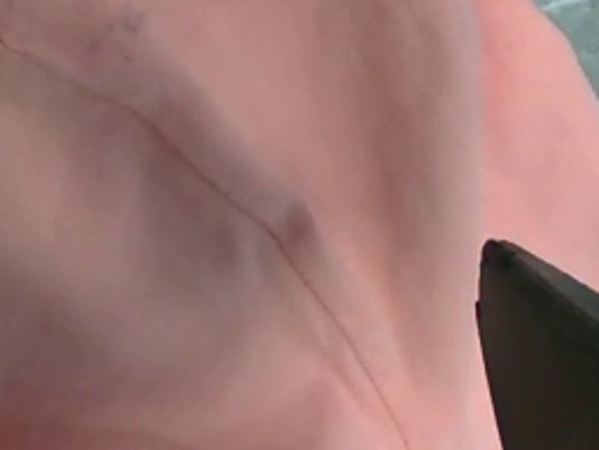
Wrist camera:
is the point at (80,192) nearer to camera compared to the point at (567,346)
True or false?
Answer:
False
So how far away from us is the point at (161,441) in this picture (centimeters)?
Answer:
19.2 cm
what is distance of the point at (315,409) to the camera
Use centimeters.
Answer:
20.9 cm
